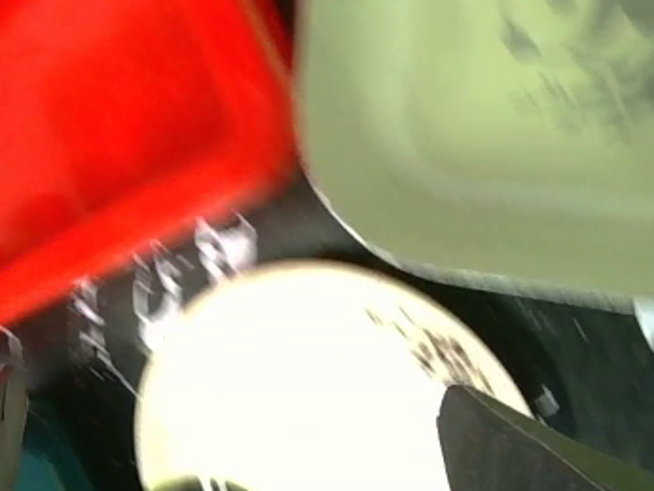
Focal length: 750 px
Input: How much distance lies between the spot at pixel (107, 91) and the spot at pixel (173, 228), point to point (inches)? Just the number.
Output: 4.5
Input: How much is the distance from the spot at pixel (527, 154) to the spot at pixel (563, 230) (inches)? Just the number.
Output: 1.1
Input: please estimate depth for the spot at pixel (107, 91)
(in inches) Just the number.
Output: 11.2
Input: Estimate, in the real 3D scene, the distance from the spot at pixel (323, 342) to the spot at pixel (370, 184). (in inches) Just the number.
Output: 2.6
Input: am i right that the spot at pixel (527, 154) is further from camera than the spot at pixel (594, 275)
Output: yep
